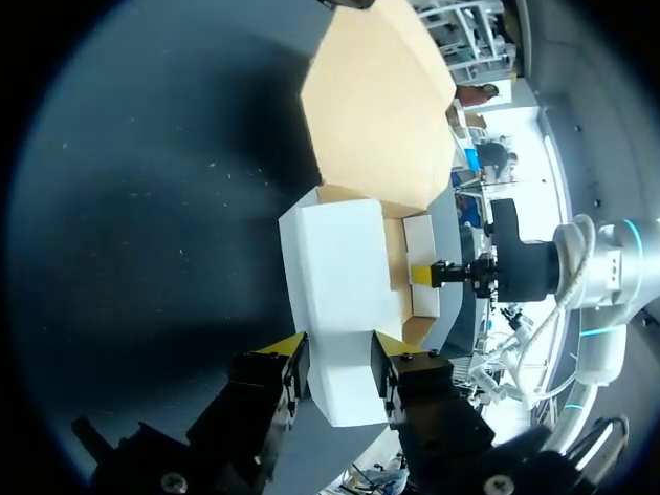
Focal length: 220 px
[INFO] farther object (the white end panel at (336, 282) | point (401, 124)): point (401, 124)
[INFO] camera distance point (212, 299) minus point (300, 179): -0.054 m
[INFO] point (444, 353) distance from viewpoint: 1.063 m
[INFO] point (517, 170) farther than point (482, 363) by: 1.544 m
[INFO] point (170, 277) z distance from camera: 0.089 m
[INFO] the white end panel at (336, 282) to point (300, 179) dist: 0.088 m
